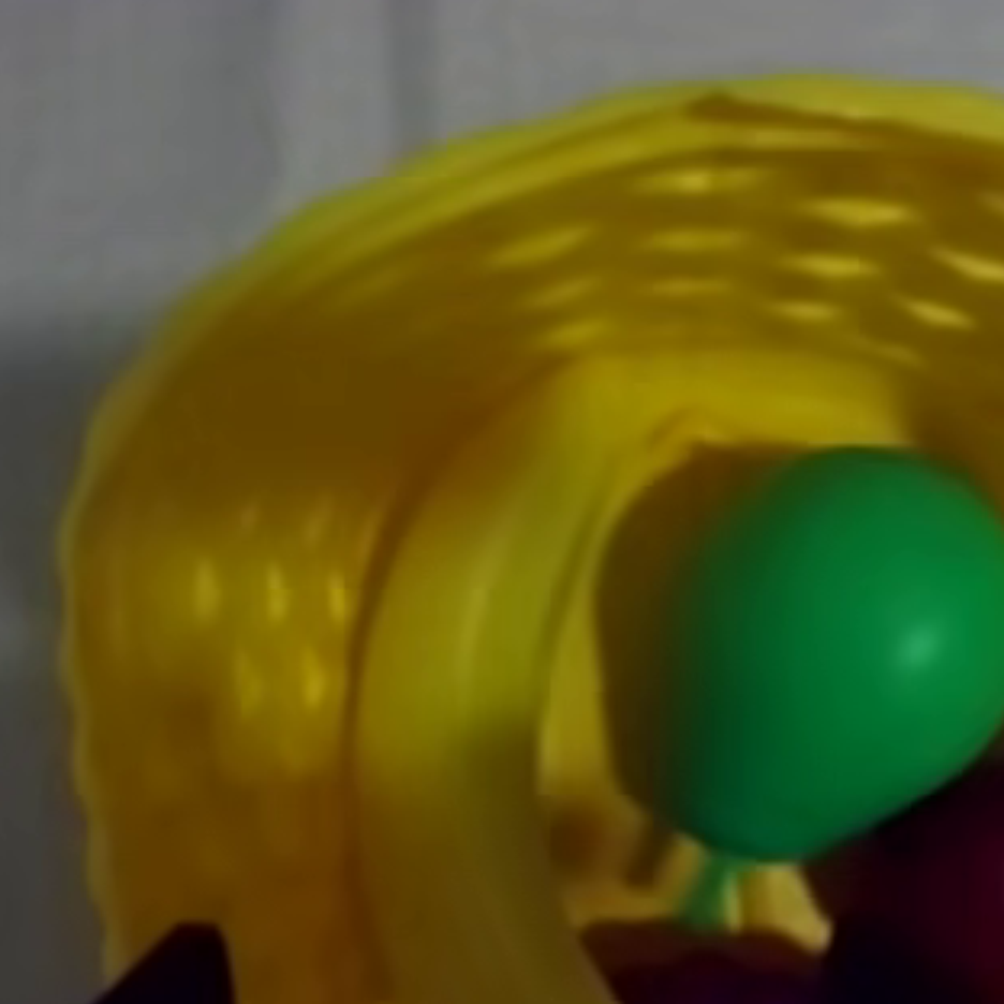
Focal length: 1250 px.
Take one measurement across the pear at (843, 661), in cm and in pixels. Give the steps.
Physical size ≈ 7.5 cm
Edges: (843, 452), (843, 841)
Apparent size = 841 - 452 = 389 px
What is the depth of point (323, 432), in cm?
21.7
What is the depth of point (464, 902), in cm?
24.2
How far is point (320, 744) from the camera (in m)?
0.240
